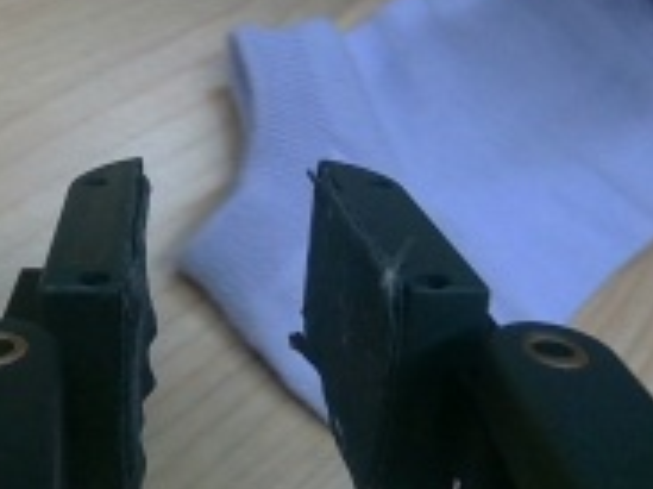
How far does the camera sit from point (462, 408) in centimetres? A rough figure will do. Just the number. 8
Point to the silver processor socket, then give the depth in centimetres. no silver processor socket in this image
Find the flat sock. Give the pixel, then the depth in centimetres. (547, 116), 20 centimetres
